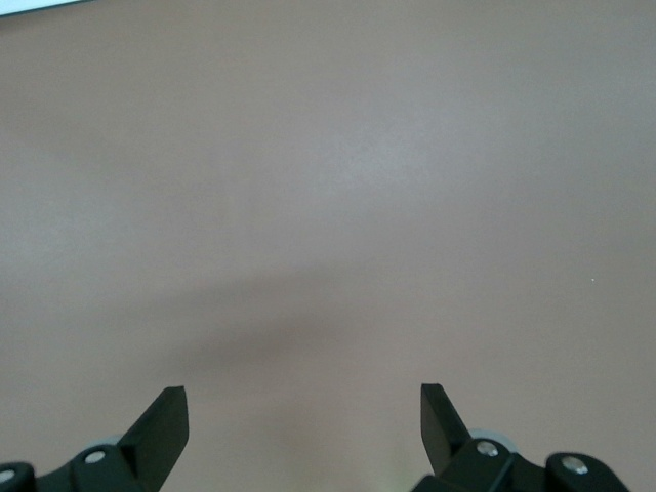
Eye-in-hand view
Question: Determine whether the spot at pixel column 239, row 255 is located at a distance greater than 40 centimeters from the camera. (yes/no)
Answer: Yes

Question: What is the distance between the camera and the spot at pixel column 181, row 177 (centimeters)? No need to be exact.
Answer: Around 64 centimeters

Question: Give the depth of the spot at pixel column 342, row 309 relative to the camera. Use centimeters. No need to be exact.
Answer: Around 66 centimeters

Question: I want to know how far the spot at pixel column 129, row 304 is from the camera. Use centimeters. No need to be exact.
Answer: Around 67 centimeters

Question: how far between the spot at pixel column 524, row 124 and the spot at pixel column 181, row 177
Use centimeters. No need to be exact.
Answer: Around 56 centimeters

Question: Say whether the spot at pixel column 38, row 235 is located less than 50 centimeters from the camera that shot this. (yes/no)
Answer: No

